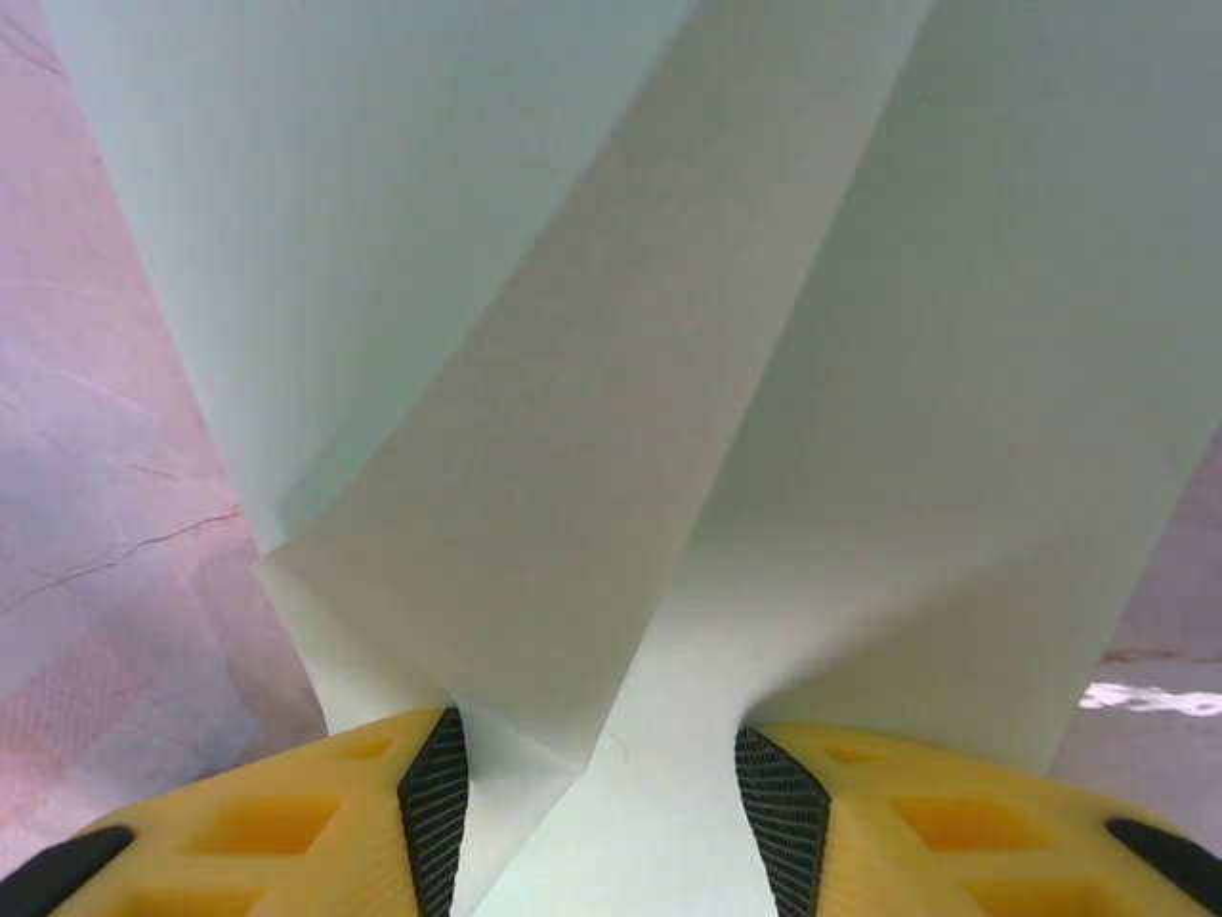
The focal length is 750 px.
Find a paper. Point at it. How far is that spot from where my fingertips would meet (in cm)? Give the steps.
Where the fingertips would meet: at (614, 744), depth ~ 9.3 cm
Paper: at (927, 505), depth ~ 6.4 cm
Forward = object depth - fingertip depth = 6.4 - 9.3 = -2.9 cm
Right of the fingertips ~ 2.6 cm
Down from the fingertips ~ -3.1 cm
Total distance = sqrt(forward**2 + right**2 + down**2) = sqrt((-2.9)**2 + 2.6**2 + (-3.1)**2) = 5.0 cm
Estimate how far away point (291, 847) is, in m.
0.072
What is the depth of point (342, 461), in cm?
8.5
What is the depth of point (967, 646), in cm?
7.0
